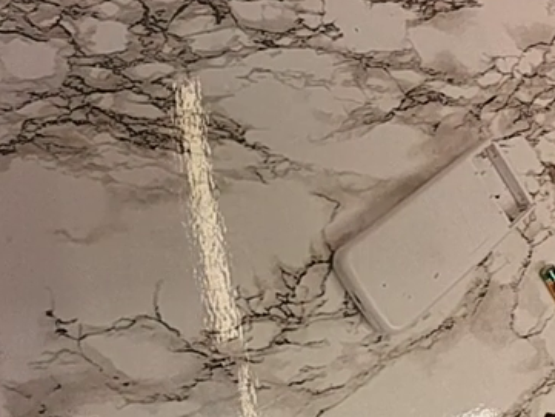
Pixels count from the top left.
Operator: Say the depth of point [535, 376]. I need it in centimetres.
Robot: Somewhere near 28.9 centimetres.
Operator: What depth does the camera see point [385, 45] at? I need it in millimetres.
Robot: Depth: 305 millimetres.
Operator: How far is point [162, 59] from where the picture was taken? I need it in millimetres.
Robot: It's about 267 millimetres away.
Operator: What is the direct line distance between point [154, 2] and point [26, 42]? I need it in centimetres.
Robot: Around 7.5 centimetres, point to point.
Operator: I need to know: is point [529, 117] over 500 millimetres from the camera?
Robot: No
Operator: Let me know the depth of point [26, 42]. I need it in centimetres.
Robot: Close to 24.9 centimetres.
